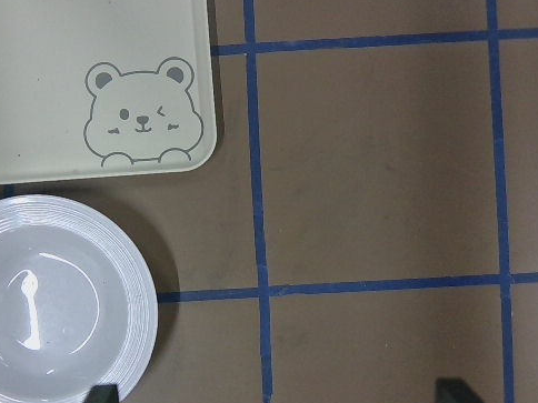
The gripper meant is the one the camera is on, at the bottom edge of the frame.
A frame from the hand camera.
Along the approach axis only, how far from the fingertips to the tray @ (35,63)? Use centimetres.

35.4 cm

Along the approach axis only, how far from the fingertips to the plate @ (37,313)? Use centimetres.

33.7 cm

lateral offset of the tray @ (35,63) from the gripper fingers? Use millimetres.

208 mm left

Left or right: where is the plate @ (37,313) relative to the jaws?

left

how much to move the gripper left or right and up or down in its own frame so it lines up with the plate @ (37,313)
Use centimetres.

20.7 cm left, 7.8 cm down

